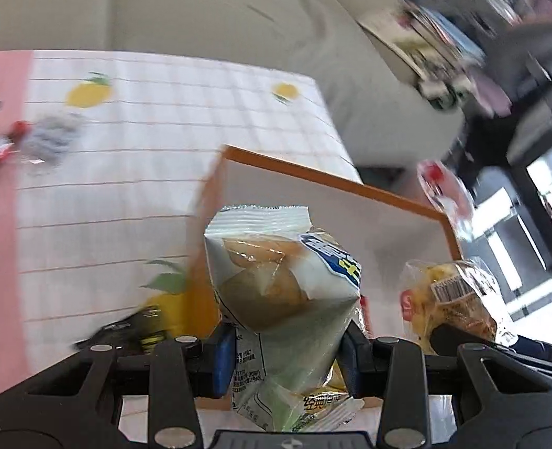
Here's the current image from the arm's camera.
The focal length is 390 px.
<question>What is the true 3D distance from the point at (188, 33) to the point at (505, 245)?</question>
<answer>The distance of the point at (188, 33) from the point at (505, 245) is about 81.2 in.</answer>
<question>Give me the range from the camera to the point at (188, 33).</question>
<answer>The camera depth at the point at (188, 33) is 24.5 in.</answer>
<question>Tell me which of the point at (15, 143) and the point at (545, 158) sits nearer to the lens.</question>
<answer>Of the point at (15, 143) and the point at (545, 158), nearest the camera position is the point at (15, 143).</answer>
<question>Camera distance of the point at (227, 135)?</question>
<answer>The point at (227, 135) has a depth from the camera of 20.5 in.</answer>
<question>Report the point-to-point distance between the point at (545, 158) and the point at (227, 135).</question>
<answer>A straight line from the point at (545, 158) to the point at (227, 135) would be 83.9 in long.</answer>
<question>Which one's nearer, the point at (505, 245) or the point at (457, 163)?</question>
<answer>Looking at the point at (505, 245) and the point at (457, 163), the camera sits closer to the point at (457, 163).</answer>
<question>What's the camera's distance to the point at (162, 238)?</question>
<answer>The estimated depth of the point at (162, 238) from the camera is 15.5 in.</answer>
